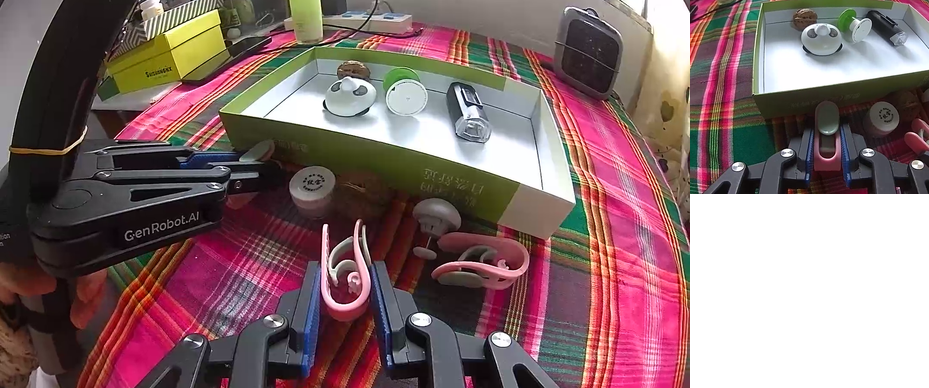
Measured from the camera, the green-and-white spool located at 854,27 is 17cm away.
The distance separating the white floor located at 848,66 and the surface at 784,118 is roughly 9cm.
In this image, the depth of the panda-faced dome located at 822,38 is roughly 16cm.
The black cylinder light located at 886,28 lies at roughly 18cm from the camera.
Looking through the camera, the brown walnut-like ball located at 907,104 is about 12cm away.
Measured point to point, the green-and-white spool located at 854,27 and the black cylinder light located at 886,28 are 5cm apart.
The photo places the surface at 845,130 at a depth of 10cm.
